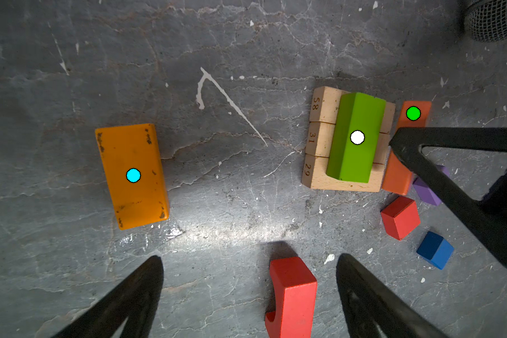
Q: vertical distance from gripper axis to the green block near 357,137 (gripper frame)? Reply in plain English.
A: Estimate: 0.040 meters up.
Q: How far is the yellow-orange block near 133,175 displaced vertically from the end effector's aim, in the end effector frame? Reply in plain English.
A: Offset is 0.029 meters up.
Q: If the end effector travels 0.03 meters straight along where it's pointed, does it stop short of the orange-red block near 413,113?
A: Yes.
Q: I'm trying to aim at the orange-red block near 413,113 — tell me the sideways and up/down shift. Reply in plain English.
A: It needs 0.112 meters to the right and 0.057 meters up.
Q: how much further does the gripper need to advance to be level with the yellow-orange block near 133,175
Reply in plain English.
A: 0.037 meters along the approach axis.
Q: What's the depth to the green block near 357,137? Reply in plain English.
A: It's roughly 0.138 meters from the lens.
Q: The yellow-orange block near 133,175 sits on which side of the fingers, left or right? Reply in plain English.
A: I'd say left.
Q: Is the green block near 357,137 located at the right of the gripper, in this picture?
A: Yes.
